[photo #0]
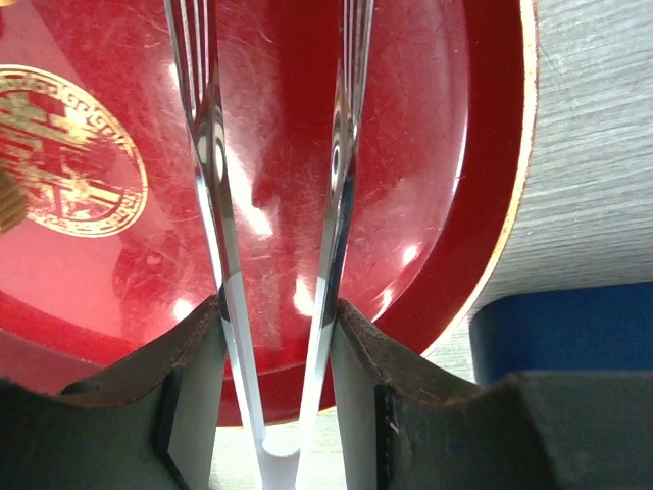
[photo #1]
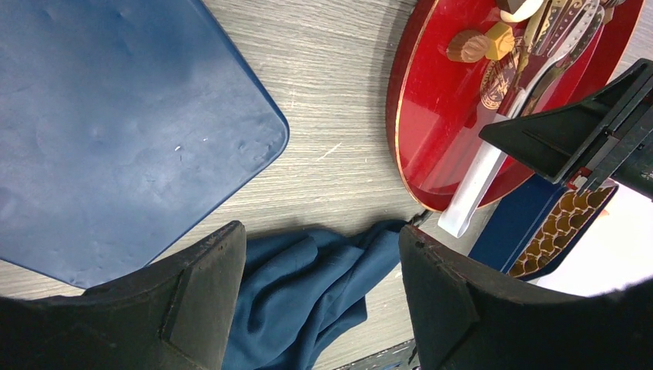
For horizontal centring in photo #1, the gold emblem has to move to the left.
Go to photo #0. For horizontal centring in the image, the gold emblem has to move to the right.
